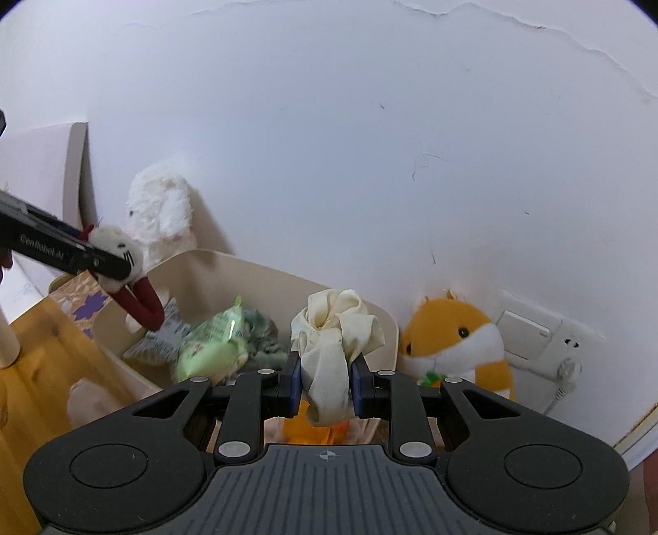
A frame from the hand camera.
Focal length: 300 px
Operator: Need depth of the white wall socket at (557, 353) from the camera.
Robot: ~27.2 cm.
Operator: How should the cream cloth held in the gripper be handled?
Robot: Grip it gently and avoid snagging it.
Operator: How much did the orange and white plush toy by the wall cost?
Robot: Can't tell from the photo.
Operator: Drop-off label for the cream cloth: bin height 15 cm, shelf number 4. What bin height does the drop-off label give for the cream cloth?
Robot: The label gives a bin height of 15 cm.
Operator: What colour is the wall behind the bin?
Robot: White.
